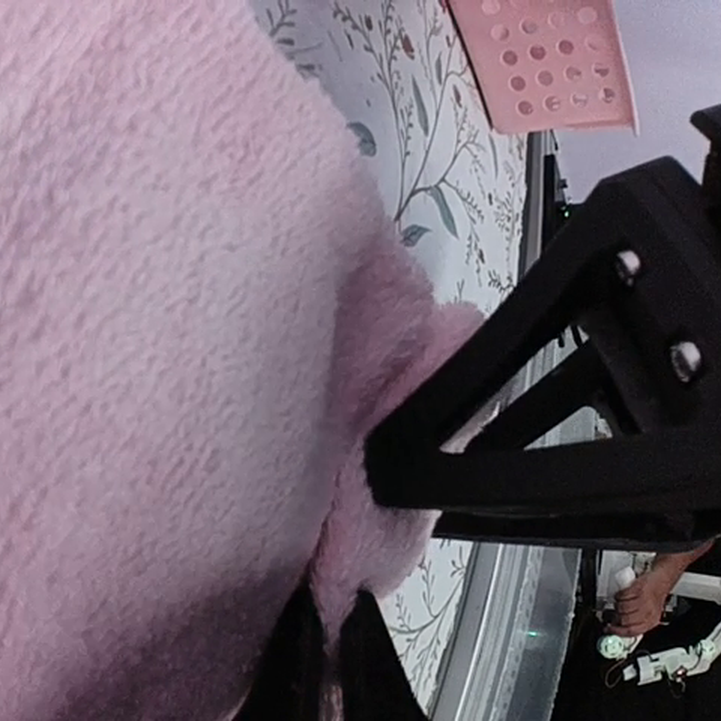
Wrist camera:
To aim directly at the pink towel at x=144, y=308, the end effector must shift, in its own camera frame, up.
The pink towel appears at a camera distance of 7 cm.
The lateral correction needed for the pink towel is to the left.
